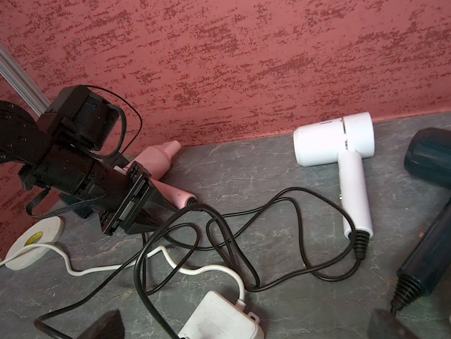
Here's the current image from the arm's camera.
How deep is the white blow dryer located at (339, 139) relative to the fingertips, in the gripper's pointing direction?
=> roughly 0.306 m
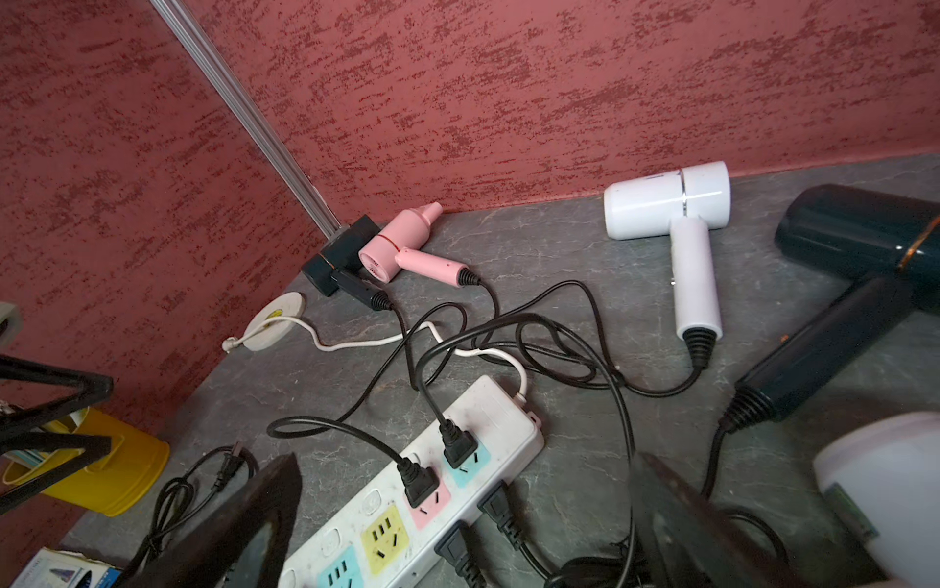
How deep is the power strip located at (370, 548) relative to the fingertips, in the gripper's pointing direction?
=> roughly 0.085 m
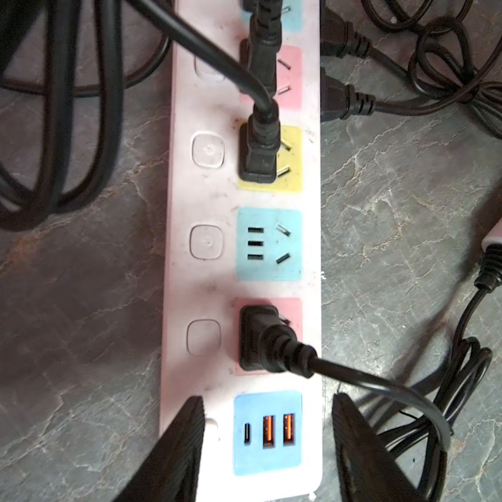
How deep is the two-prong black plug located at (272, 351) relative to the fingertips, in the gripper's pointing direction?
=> roughly 0.016 m
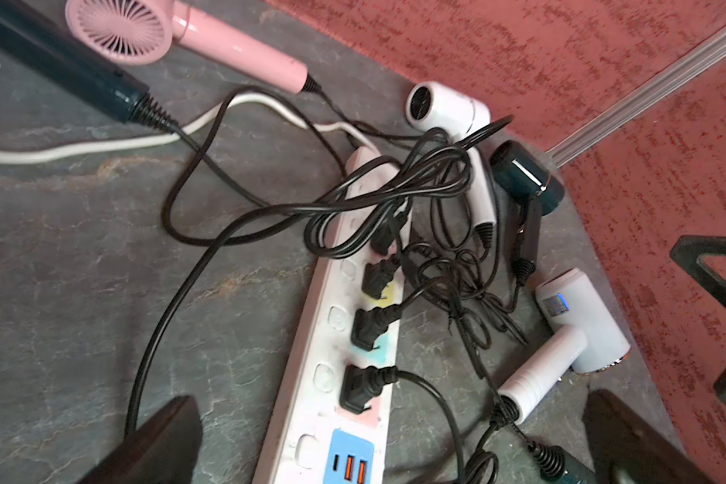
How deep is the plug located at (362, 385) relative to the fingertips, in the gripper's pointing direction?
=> roughly 0.117 m
